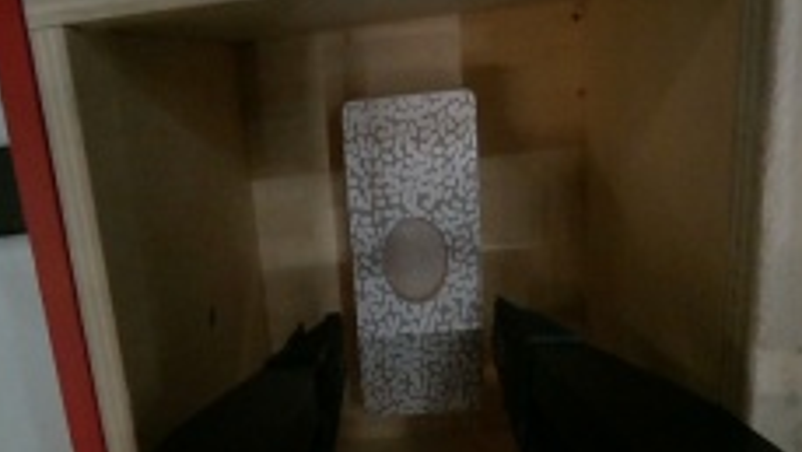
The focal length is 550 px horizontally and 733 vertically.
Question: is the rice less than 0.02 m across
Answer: no

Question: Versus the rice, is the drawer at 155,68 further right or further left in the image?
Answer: left

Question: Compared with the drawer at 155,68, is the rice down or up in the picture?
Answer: down

